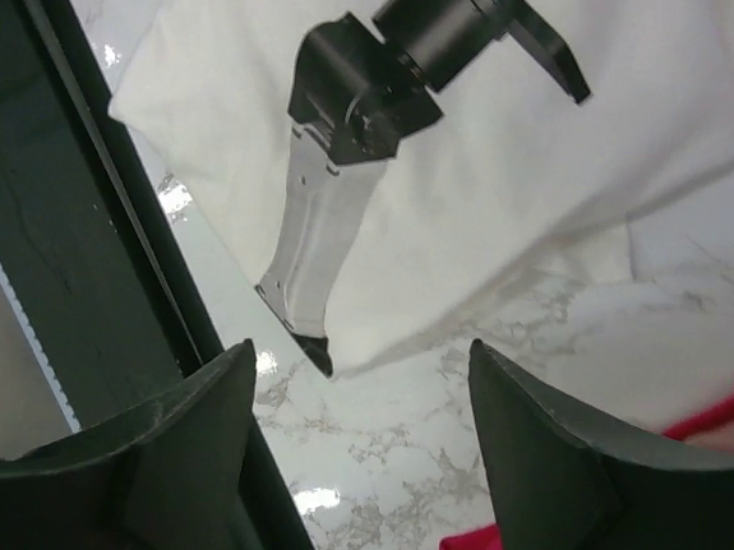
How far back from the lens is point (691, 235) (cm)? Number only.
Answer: 21.3
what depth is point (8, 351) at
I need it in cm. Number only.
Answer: 37.9
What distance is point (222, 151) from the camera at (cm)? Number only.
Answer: 24.6
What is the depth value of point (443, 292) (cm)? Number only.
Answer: 21.8
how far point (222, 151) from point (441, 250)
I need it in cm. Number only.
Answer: 11.8
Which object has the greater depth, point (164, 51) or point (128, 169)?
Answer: point (128, 169)
